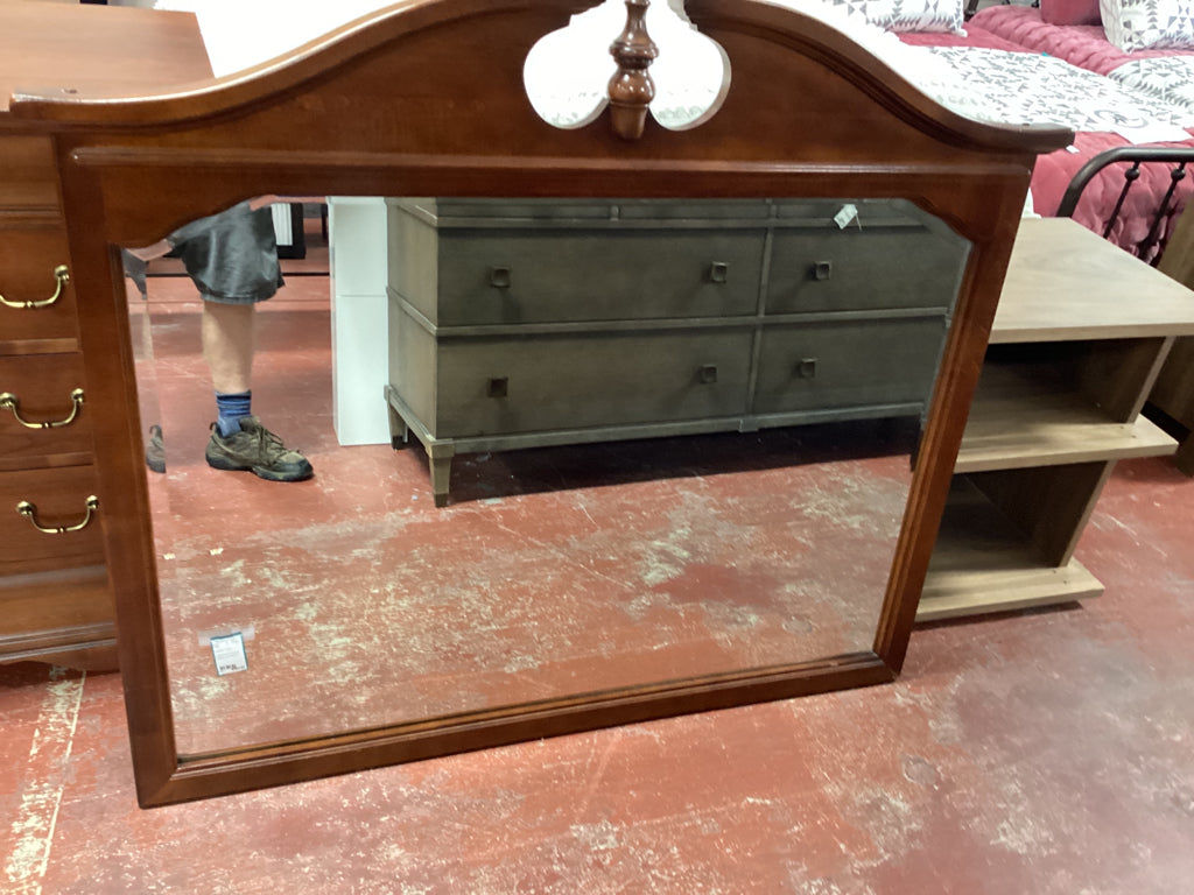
[request] Distance of the mirror bottom rail at (501, 730) from the lens, in centimetres? Answer in a sentence.
[reply] The mirror bottom rail at (501, 730) appears at a camera distance of 171 cm.
[request] What's the overall length of the mirror bottom rail at (501, 730), in centimetres? Answer in a sentence.
[reply] Taking its longest dimension, the mirror bottom rail at (501, 730) measures about 93 cm.
